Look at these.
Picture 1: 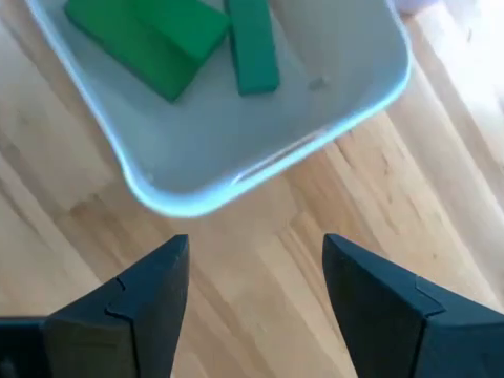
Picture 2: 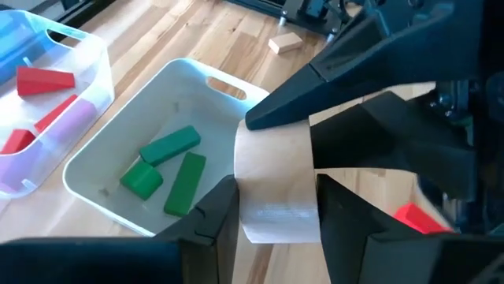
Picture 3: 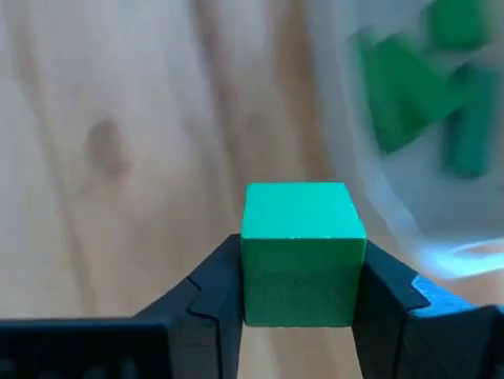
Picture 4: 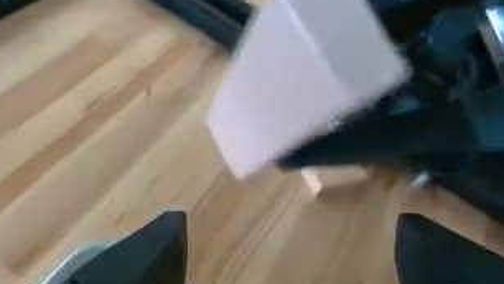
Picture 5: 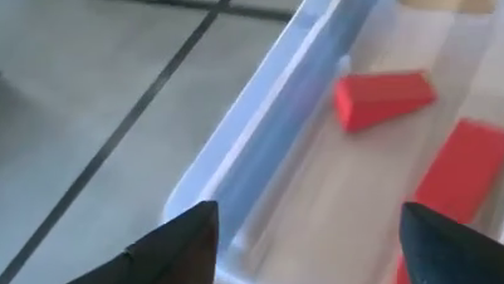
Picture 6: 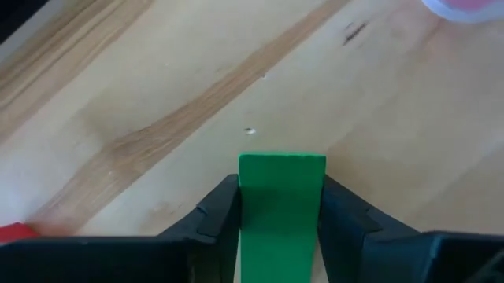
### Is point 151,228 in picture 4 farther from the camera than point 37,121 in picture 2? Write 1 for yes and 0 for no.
0

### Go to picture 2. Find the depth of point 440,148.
98 millimetres

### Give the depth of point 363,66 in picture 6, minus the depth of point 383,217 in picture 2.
37 millimetres

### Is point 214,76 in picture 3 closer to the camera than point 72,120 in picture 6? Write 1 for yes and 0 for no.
0

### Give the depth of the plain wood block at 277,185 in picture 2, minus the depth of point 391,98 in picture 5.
-163 millimetres

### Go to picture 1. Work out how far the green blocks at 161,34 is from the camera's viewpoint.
189 millimetres

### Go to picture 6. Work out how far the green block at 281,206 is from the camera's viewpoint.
91 millimetres

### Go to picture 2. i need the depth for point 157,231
273 millimetres

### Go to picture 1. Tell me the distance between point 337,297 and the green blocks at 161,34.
168 millimetres

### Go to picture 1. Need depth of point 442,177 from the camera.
273 millimetres

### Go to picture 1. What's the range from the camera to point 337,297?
96 millimetres

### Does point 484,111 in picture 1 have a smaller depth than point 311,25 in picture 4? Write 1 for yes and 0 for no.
0

